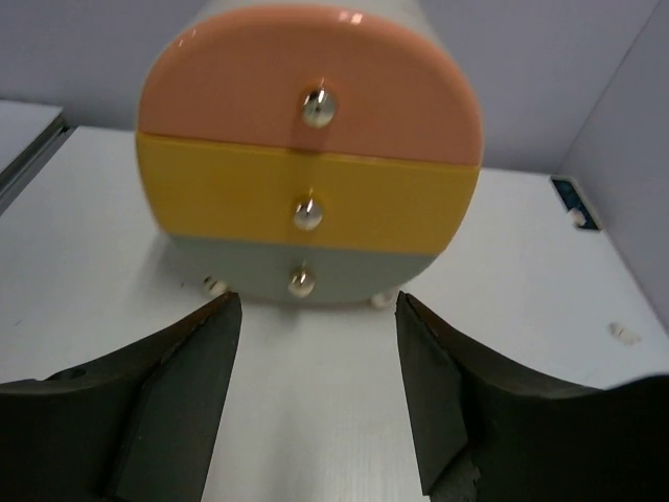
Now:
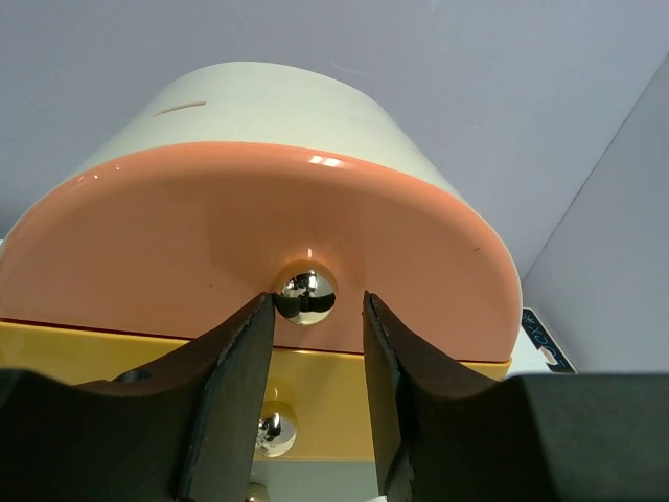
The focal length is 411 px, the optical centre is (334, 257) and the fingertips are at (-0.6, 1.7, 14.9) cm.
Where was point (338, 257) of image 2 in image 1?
[339, 81]
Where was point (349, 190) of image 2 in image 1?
[345, 33]
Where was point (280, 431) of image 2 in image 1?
[312, 212]
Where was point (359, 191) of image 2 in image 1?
[349, 32]
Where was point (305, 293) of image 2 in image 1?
[317, 104]
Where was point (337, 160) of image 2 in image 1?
[345, 13]
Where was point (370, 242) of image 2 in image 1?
[359, 69]
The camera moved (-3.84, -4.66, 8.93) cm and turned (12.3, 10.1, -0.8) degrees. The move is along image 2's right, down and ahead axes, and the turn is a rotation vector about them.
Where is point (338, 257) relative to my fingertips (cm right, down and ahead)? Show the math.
Match in image 1: (339, 81)
Lens distortion: small
Corrected for the turn = (339, 81) rotated by (-12.3, -10.1, 0.8) degrees = (269, 176)
Parallax in y = 176 - 257 = -81 px
Pixels from centre = 176 - 257 = -81 px
Depth = (focal length * move down - pixels from centre * move ahead) / parallax = (411 * (-4.66) - (-81) * 8.93) / (-81) = (-1915.26 - (-723.33)) / (-81) = -1191.93 / (-81) = 14.7 cm
Right of the camera = (x - centre x) * depth / focal length = (338 - 334) * 14.7 / 411 = 0.1 cm
Down from the camera = (y - centre y) * depth / focal length = (257 - 257) * 14.7 / 411 = 0.0 cm
Offset = (right, down, depth) - fingertips = (0.1, 0.0, 14.7) - (-0.6, 1.7, 14.9) = (0.7, -1.7, -0.2) cm
Between the fingers? maybe
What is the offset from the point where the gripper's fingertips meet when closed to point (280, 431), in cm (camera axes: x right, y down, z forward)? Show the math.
Match in image 1: (312, 212)
Lens distortion: small
Corrected for the turn = (312, 212) rotated by (-12.3, -10.1, 0.8) degrees = (238, 300)
Parallax in y = 300 - 431 = -131 px
Pixels from centre = 300 - 257 = 43 px
Depth = (focal length * move down - pixels from centre * move ahead) / parallax = (411 * (-4.66) - 43 * 8.93) / (-131) = (-1915.26 - 383.99) / (-131) = -2299.25 / (-131) = 17.6 cm
Right of the camera = (x - centre x) * depth / focal length = (280 - 334) * 17.6 / 411 = -2.3 cm
Down from the camera = (y - centre y) * depth / focal length = (431 - 257) * 17.6 / 411 = 7.5 cm
Offset = (right, down, depth) - fingertips = (-2.3, 7.5, 17.6) - (-0.6, 1.7, 14.9) = (-1.7, 5.8, 2.7) cm
Between the fingers? no
